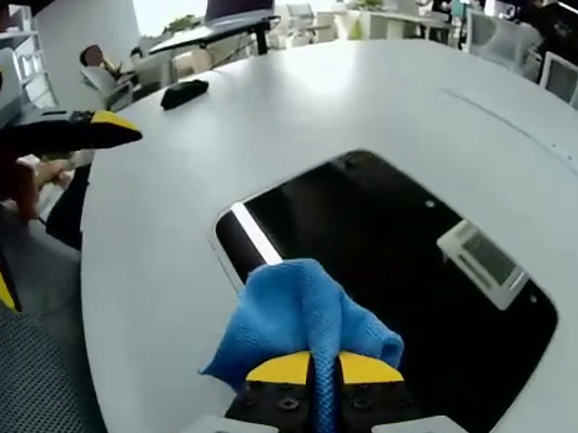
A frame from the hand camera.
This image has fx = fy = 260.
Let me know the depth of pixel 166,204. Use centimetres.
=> 23.3cm
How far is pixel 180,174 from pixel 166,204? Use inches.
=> 1.7in
